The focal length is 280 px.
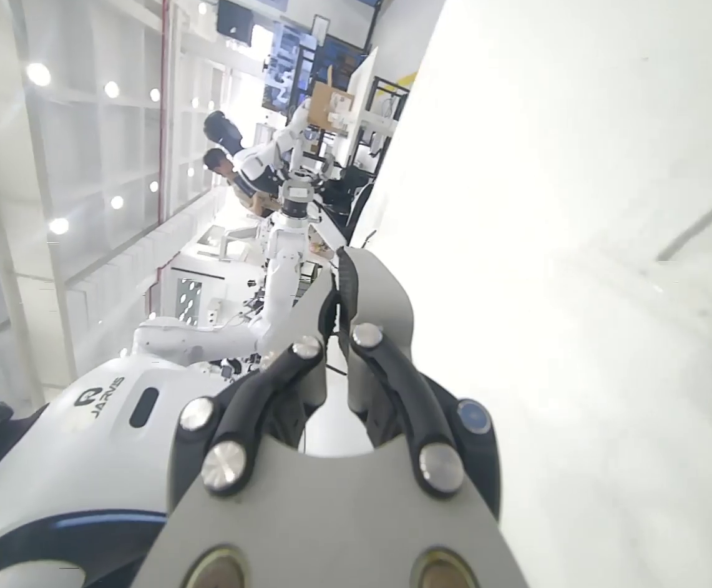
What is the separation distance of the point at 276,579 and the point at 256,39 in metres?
5.670

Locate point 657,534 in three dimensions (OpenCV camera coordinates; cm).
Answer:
(15.7, 12.4, 15.4)

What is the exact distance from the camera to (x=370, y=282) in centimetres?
10.7

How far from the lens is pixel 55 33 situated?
2.427 m

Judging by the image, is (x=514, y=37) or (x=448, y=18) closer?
(x=514, y=37)

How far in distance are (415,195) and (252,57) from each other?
5222 millimetres

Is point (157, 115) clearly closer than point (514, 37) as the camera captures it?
No

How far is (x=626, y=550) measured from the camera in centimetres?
16.6

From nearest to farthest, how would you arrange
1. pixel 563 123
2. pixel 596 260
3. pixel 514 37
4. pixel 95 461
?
1. pixel 596 260
2. pixel 563 123
3. pixel 514 37
4. pixel 95 461

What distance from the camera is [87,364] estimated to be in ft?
12.225

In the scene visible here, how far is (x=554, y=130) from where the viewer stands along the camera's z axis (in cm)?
24.7

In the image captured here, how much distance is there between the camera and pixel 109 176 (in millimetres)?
3501

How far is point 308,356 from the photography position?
0.085 metres

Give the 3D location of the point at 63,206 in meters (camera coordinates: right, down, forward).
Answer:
(-3.206, -0.977, 2.985)

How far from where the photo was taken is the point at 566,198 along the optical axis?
227mm

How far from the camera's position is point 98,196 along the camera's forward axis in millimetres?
3403

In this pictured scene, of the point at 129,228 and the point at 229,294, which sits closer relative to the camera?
the point at 129,228

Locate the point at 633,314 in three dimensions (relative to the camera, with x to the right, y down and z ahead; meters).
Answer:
(0.175, 0.012, 0.176)

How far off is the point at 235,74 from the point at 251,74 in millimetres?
368

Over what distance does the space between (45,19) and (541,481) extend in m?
4.559

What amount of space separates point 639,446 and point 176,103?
5952 mm

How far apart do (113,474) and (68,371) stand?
432.5 cm

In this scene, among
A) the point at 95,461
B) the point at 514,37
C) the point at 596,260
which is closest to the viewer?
the point at 596,260
